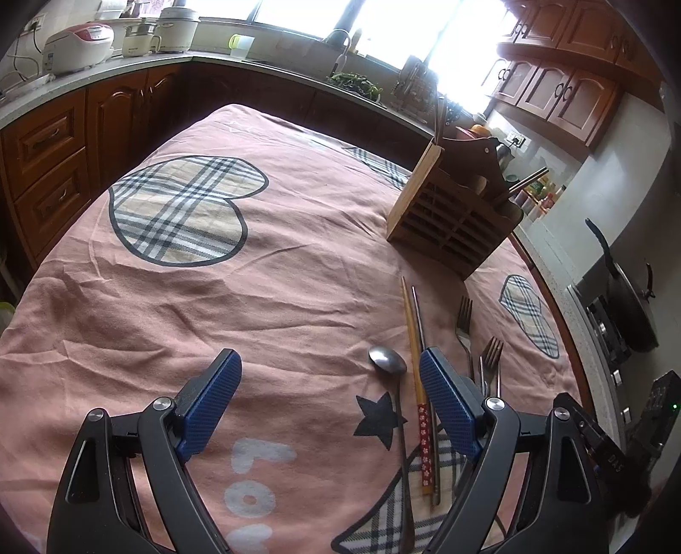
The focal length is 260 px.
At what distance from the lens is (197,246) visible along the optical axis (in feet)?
0.66

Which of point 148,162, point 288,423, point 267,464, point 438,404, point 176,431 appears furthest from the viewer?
point 148,162

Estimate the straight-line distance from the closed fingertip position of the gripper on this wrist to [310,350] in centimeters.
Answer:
5.7

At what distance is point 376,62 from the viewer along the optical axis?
1305 millimetres

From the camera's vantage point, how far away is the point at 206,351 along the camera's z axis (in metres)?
0.15

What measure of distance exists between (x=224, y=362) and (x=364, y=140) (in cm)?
138.4

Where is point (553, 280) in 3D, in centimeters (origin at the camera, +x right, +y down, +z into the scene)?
(57.1, 0.2, 48.3)

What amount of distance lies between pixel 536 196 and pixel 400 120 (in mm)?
831

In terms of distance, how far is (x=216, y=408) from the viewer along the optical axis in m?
0.09

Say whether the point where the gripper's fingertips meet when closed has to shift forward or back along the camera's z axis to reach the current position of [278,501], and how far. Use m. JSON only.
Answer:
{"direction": "back", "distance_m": 0.020}

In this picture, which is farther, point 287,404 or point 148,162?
point 148,162

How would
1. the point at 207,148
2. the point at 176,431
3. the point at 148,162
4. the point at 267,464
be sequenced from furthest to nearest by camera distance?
the point at 207,148 > the point at 148,162 > the point at 267,464 > the point at 176,431

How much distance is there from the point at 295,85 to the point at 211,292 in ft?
4.18

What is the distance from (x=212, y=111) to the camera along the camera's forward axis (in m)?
1.10

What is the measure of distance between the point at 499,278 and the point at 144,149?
4.825ft

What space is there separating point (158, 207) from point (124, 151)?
105.0cm

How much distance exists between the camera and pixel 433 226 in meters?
0.31

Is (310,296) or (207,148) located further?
(207,148)

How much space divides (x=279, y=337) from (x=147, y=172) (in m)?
0.25

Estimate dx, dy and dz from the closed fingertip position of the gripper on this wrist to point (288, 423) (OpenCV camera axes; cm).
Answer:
(-2.4, 5.4, 1.4)

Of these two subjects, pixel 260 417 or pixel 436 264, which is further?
pixel 436 264

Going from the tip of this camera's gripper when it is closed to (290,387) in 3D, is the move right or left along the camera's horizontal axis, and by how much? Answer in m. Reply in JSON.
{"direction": "left", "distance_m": 0.024}

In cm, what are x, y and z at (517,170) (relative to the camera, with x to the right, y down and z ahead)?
(119.0, -68.5, 122.2)

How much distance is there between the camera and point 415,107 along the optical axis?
1.36 metres

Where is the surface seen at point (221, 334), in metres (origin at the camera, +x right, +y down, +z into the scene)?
(-0.072, 0.037, 0.165)

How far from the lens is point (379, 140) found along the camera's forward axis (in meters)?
1.22

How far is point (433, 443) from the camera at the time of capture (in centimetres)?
16.9
